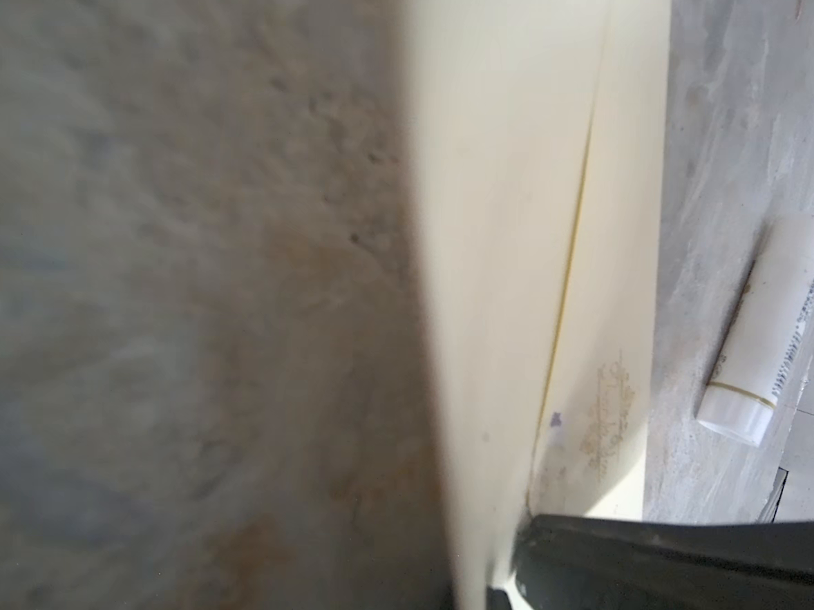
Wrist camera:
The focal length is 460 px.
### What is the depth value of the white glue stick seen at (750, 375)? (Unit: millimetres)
About 184 mm.

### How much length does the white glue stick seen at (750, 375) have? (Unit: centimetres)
About 9.5 cm.

